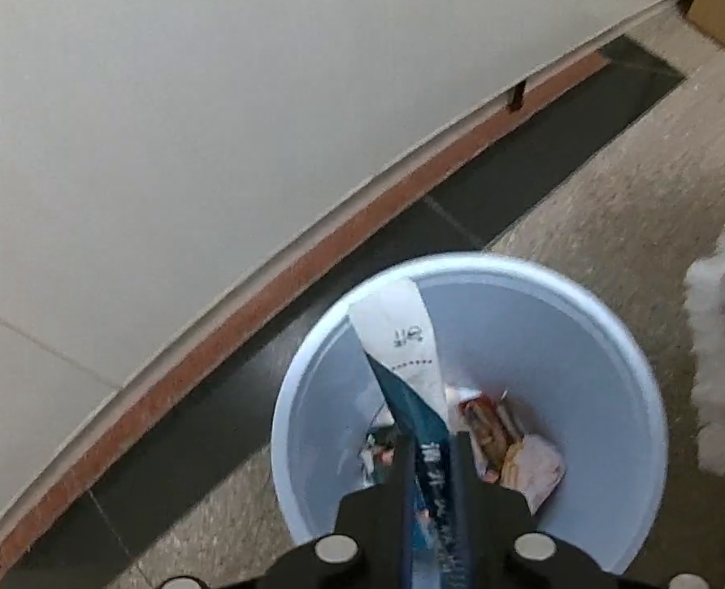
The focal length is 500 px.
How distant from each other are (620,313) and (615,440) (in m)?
0.301

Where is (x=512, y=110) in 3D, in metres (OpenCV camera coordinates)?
(0.219, -0.280, 0.692)

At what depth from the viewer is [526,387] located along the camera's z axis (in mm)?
455

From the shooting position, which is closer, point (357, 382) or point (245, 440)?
point (357, 382)

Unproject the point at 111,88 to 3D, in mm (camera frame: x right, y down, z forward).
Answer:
(-169, -136, 280)

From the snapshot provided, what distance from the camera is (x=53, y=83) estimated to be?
0.802 ft

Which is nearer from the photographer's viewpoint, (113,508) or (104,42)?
(104,42)

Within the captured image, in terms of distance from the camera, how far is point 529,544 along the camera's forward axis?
73 mm

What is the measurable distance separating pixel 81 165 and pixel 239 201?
176 millimetres

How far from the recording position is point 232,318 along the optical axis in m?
0.600

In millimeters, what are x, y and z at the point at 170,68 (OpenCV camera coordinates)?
(-136, -155, 301)

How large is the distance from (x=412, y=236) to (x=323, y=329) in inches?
13.94

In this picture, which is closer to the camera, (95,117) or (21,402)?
(95,117)

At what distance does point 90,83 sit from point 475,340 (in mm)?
363

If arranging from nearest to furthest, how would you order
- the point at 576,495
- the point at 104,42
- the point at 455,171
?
the point at 104,42 < the point at 576,495 < the point at 455,171

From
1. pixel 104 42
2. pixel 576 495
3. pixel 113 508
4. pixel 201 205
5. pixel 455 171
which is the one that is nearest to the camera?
pixel 104 42

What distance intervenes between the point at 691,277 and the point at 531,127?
0.514 meters

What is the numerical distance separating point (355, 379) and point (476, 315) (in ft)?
0.358

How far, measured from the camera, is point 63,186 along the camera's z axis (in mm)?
304

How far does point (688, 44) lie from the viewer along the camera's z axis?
0.788 m

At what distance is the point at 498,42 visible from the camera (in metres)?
0.541

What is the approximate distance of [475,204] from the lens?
658 mm

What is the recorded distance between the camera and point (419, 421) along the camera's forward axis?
0.400 ft
